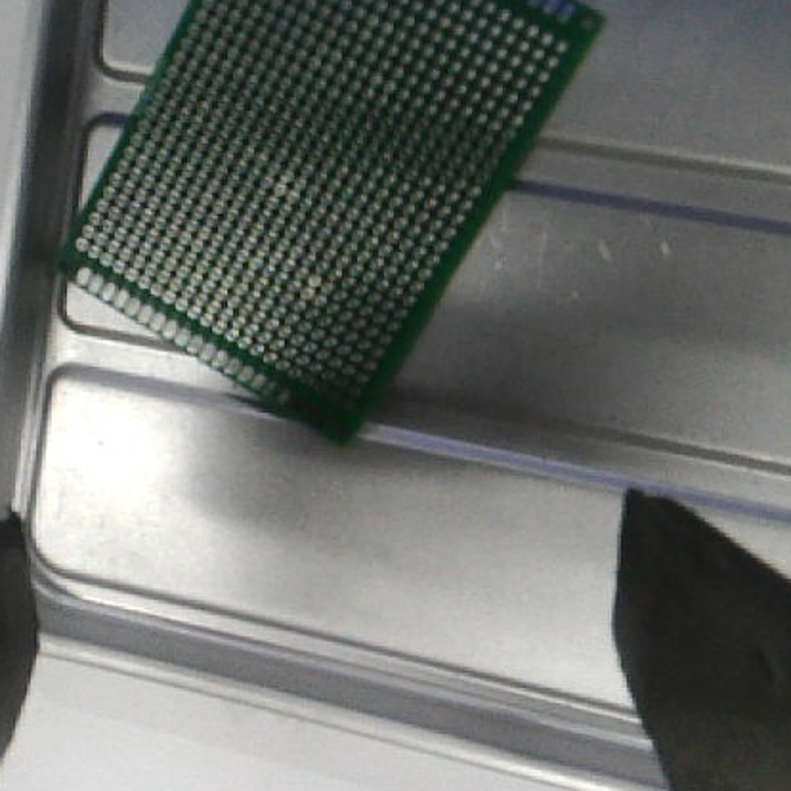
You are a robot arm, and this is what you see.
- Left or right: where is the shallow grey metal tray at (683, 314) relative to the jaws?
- right
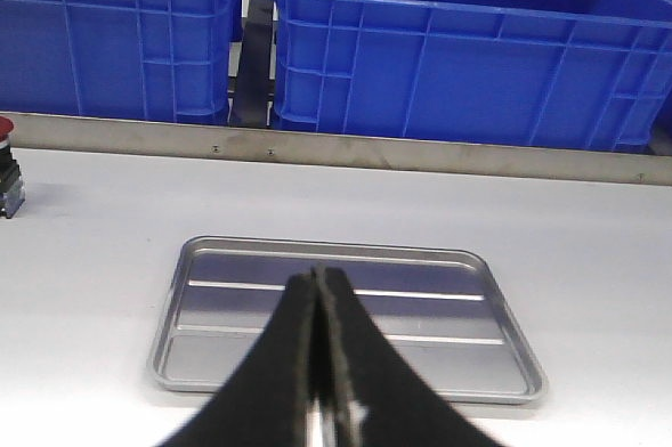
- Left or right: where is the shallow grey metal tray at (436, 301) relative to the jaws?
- right
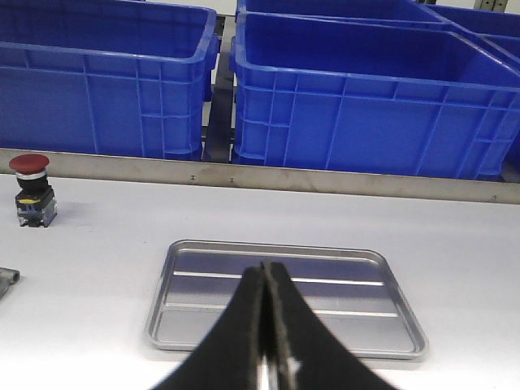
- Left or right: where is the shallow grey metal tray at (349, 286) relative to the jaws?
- right
